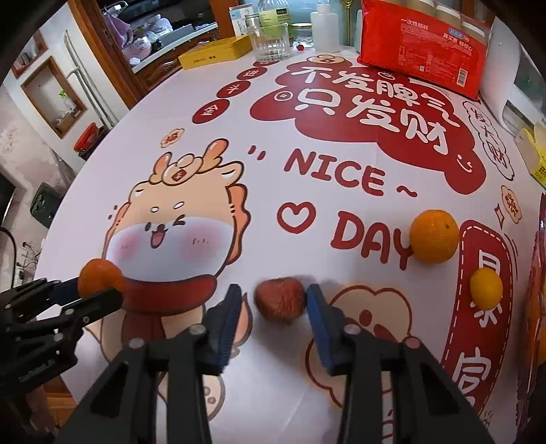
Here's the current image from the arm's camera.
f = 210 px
If I'm looking through this camera, how far away is the surface at (x=298, y=85)? A rough figure will do. Write numbers in words. Answer: Two hundred fifty millimetres
dist the surface at (x=345, y=159) to the surface at (x=298, y=85)? A rough figure will do. Write numbers in words. Answer: One hundred sixty-nine millimetres
Find out if the surface at (x=156, y=131) is farther than 500 millimetres from the camera
(yes/no) Answer: No
Work out how far the surface at (x=305, y=390) is from the camera's viewpoint. A rough figure will do. Write numbers in words. Answer: One hundred nine millimetres
For this image, determine the depth of the surface at (x=333, y=234). A rough figure will do. Write numbers in words. Answer: One hundred fifty-one millimetres
farther from camera: the surface at (x=414, y=268) or the surface at (x=310, y=59)? Answer: The surface at (x=310, y=59)
